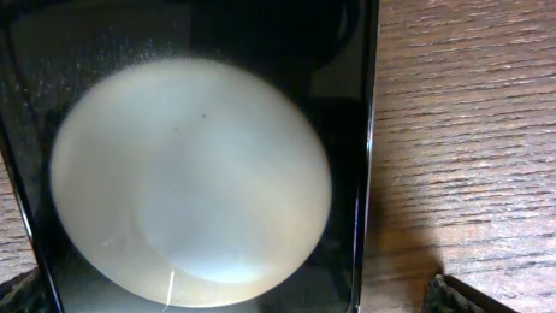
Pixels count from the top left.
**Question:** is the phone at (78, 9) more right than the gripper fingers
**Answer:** no

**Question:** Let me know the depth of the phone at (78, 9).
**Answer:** ~6.9 centimetres

